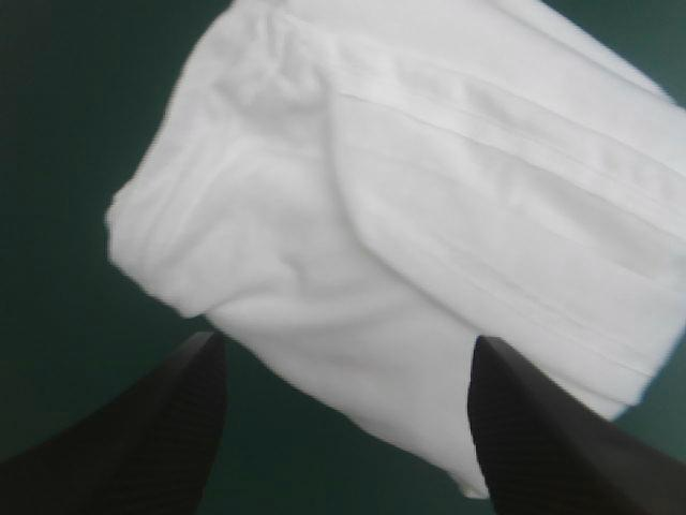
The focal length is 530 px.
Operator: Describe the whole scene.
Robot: A piece of white fabric, possibly a garment, lies loosely folded and wrinkled on a dark green surface. It stretches from the left side of the view to the right edge. Two dark, blurry gripper fingers reach in from the bottom corners, open and spread apart.
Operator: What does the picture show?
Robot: A crumpled, partly folded white cloth lies on a dark green surface, with two dark gripper fingers in front of it.
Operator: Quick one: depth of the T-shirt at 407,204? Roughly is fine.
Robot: Close to 24 centimeters.
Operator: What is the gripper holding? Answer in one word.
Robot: Nothing
